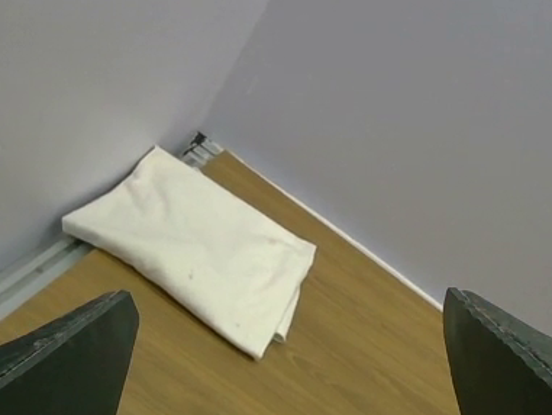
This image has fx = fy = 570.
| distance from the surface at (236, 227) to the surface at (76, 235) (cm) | 20.7 |
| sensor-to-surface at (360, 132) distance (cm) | 88.8 |
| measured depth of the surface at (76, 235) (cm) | 64.9 |
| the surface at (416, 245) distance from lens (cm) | 93.0 |
